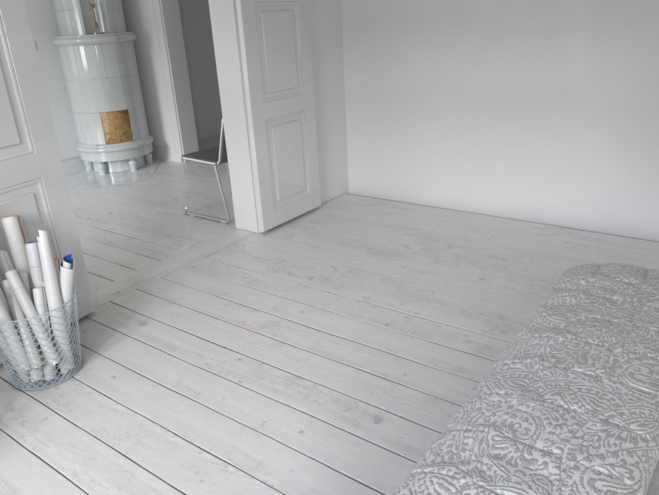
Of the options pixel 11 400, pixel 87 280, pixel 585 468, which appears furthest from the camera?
pixel 87 280

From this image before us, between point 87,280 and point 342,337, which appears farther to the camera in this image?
point 87,280

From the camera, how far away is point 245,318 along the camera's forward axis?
2.88 meters

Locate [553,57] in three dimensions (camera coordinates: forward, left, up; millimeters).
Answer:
(3558, -1394, 1169)

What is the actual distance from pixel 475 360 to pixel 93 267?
2444mm

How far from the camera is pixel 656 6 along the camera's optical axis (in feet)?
10.4

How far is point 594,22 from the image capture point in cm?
336

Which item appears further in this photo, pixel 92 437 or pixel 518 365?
pixel 92 437

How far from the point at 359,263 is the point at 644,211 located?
1.81 metres

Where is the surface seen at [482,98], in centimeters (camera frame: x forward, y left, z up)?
(391, -105, 101)

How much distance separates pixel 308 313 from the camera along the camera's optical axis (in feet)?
9.48

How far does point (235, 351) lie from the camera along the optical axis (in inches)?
102

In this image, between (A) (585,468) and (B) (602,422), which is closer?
(A) (585,468)

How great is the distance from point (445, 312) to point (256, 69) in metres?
1.95

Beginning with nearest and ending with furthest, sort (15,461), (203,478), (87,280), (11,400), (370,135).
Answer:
(203,478) < (15,461) < (11,400) < (87,280) < (370,135)

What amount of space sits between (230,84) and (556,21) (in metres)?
2.06

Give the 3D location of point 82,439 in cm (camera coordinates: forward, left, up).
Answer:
(209, 90, -71)

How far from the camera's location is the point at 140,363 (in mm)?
2542

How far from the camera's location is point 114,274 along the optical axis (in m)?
3.48

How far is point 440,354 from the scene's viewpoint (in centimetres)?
248

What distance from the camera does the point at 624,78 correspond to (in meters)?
3.37

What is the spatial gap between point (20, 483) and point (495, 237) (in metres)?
2.90

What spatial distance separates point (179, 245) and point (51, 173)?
1.30 meters
